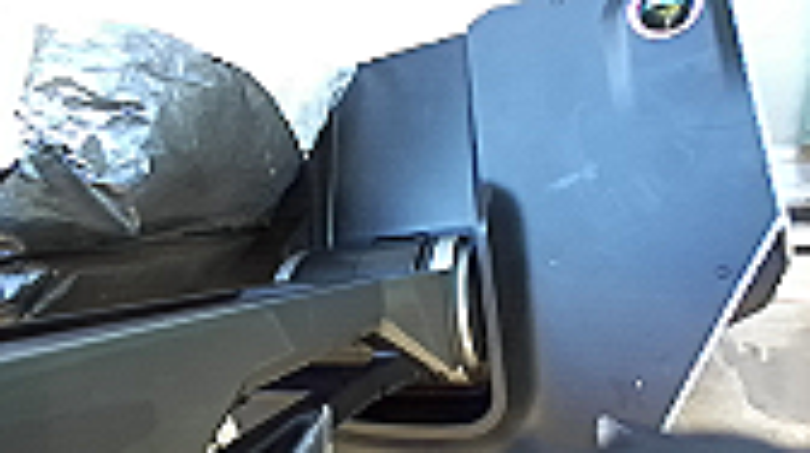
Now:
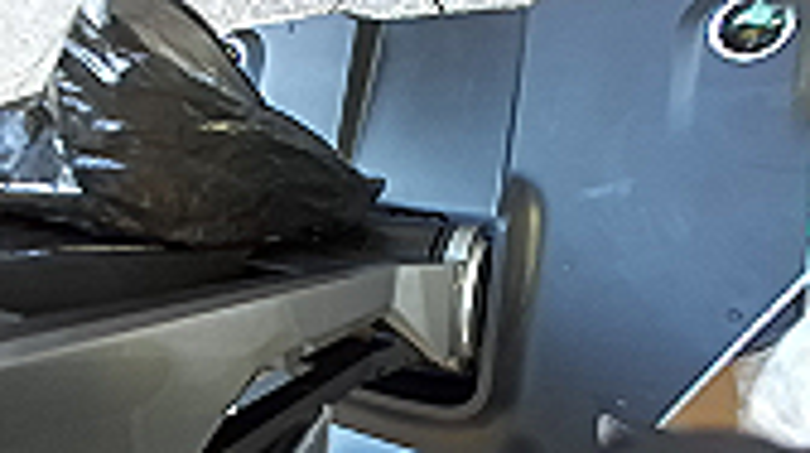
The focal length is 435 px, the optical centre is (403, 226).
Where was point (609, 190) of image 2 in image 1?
[576, 178]
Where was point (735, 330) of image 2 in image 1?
[726, 285]
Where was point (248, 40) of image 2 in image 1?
hidden
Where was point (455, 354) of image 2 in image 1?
[461, 363]
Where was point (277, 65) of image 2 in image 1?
hidden
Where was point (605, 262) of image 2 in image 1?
[587, 247]
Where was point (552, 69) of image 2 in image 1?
[497, 81]
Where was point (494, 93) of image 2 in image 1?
[451, 114]
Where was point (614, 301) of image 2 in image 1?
[605, 282]
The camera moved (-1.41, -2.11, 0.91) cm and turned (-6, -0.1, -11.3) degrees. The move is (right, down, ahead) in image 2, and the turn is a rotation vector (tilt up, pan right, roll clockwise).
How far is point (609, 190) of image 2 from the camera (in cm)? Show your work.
Match in image 1: (576, 178)
Lens distortion: small
Without the rotation = (576, 178) rotated by (6, 0.1, 11.3) degrees = (590, 167)
Parallax in y = 167 - 190 = -23 px
Pixels from centre = 167 - 226 = -59 px
Depth = (focal length * move down - pixels from centre * move ahead) / parallax = (435 * (-2.11) - (-59) * 0.91) / (-23) = (-917.85 - (-53.69)) / (-23) = -864.16 / (-23) = 37.6 cm
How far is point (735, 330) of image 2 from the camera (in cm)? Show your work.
Match in image 1: (726, 285)
Lens distortion: small
Without the rotation = (726, 285) rotated by (6, 0.1, 11.3) degrees = (709, 301)
Parallax in y = 301 - 330 = -29 px
Pixels from centre = 301 - 226 = 75 px
Depth = (focal length * move down - pixels from centre * move ahead) / parallax = (435 * (-2.11) - 75 * 0.91) / (-29) = (-917.85 - 68.25) / (-29) = -986.1 / (-29) = 34.0 cm
